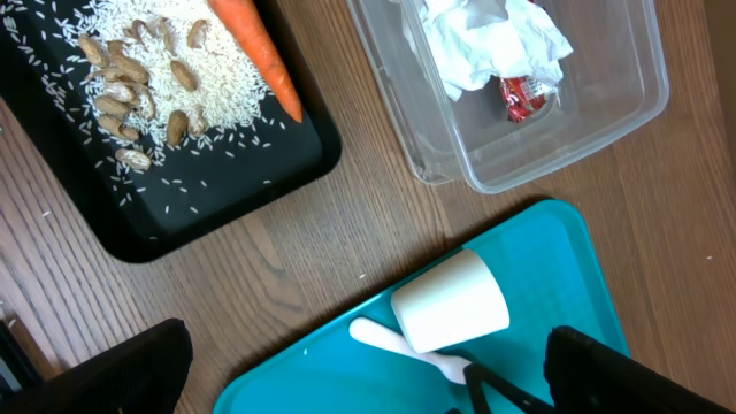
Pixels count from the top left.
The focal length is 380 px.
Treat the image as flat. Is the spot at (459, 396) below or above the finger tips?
below
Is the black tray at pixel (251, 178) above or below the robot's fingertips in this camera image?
above
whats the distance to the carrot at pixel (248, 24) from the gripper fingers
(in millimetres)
260 mm
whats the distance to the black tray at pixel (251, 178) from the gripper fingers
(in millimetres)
249 mm
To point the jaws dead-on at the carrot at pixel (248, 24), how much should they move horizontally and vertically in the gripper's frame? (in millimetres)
left: 88 mm / up: 73 mm
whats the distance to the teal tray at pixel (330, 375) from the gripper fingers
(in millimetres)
292 mm
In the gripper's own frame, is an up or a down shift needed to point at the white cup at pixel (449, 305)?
down
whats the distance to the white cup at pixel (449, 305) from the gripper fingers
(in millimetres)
240 mm
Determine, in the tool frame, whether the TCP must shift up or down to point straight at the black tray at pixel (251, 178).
down
